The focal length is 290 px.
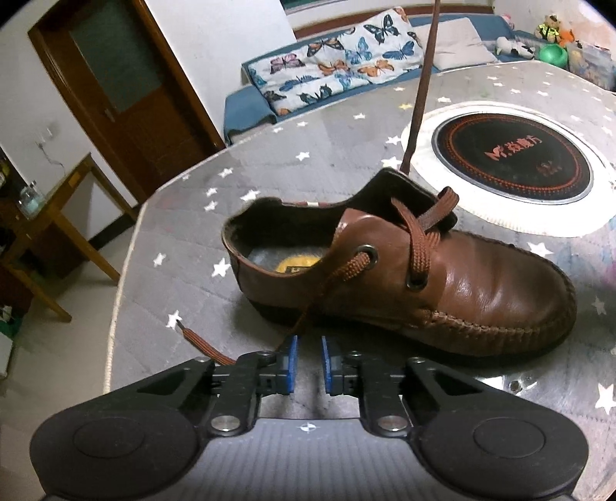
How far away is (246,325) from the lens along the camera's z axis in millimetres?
242

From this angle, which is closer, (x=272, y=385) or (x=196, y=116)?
(x=272, y=385)

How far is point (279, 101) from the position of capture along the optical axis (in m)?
1.427

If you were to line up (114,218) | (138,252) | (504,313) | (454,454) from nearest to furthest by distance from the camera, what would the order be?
(454,454)
(504,313)
(138,252)
(114,218)

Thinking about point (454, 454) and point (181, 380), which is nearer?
point (454, 454)

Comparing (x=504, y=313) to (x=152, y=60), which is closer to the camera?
(x=504, y=313)

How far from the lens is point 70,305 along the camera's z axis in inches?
69.42

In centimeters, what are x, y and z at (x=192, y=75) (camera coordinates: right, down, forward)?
(-78.0, -131.2, 146.8)

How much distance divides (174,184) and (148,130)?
6.251ft

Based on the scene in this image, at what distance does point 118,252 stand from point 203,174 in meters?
1.967

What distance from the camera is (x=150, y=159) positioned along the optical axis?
1.999 m

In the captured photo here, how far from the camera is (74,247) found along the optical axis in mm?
2009

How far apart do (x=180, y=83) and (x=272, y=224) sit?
1934mm

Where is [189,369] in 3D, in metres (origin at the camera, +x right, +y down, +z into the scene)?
(-0.039, 0.032, 0.084)

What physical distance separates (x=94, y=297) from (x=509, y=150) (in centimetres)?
232.2

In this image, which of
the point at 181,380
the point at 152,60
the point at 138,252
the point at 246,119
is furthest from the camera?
the point at 152,60

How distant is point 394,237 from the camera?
129 millimetres

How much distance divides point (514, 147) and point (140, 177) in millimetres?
2407

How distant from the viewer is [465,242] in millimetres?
147

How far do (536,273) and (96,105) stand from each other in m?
2.516

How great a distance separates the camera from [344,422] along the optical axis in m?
0.061

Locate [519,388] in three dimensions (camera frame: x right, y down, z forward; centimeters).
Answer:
(13.4, 7.4, 13.4)

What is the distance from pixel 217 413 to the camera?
0.063m
